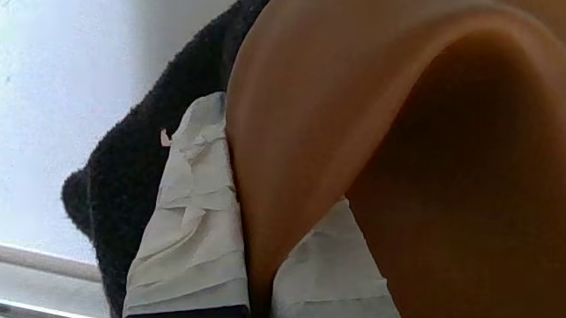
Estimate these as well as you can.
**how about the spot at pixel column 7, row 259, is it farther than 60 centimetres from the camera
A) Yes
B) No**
B

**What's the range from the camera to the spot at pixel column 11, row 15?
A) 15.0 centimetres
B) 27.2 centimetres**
B

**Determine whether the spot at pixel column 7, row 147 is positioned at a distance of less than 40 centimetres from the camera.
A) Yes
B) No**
A

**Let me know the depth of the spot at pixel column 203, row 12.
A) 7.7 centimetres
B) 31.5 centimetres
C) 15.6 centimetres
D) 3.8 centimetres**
B

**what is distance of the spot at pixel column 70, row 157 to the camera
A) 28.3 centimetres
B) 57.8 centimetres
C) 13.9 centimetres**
A

